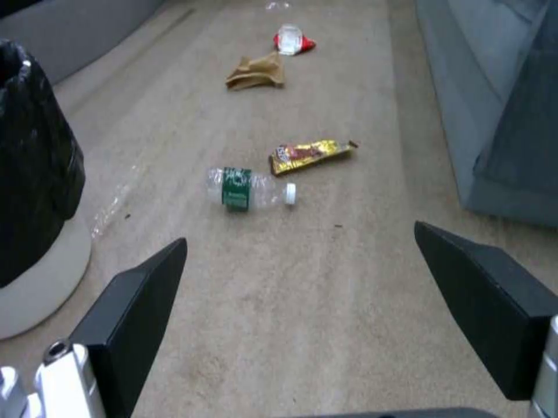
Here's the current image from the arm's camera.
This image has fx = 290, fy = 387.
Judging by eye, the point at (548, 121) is 15.1 inches from the camera.
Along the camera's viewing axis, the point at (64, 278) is 18.2 inches out.
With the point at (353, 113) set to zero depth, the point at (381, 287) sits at -13.0 inches.
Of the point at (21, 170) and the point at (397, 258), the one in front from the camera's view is the point at (21, 170).
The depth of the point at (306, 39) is 42.2 inches.
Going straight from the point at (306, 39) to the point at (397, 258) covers 31.1 inches.
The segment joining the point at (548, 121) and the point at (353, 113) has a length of 17.9 inches.
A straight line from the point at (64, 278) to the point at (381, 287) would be 20.4 inches long.
